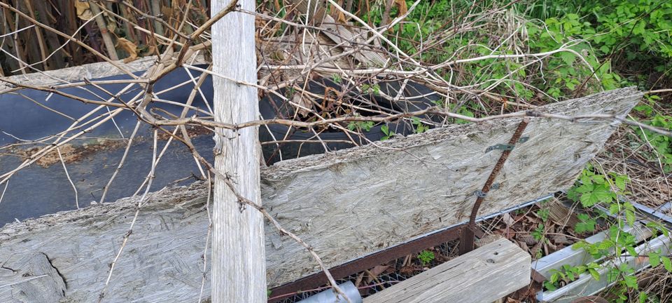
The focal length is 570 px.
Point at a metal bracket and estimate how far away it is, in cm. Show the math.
Position in the image: (507, 145)
Edges: (485, 151), (529, 139)
Apparent span = √((529 - 485)² + (151 - 139)²) = 46 px
True span ≈ 10.6 cm
Distance = focal length · true span / apparent span = 570 · 10.6 / 46 = 131.3 cm
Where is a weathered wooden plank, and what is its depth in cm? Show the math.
Position in the image: (424, 181)
Edges: (267, 243), (640, 97)
Apparent span = √((640 - 267)² + (243 - 97)²) = 401 px
True span ≈ 90.7 cm
Distance = focal length · true span / apparent span = 570 · 90.7 / 401 = 128.9 cm
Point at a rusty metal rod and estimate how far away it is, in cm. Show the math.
Position in the image: (486, 188)
Edges: (460, 254), (526, 118)
Apparent span = √((526 - 460)² + (254 - 118)²) = 151 px
True span ≈ 38.4 cm
Distance = focal length · true span / apparent span = 570 · 38.4 / 151 = 145.0 cm
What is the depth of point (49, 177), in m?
1.673
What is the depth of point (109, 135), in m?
1.878
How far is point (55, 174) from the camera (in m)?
1.687
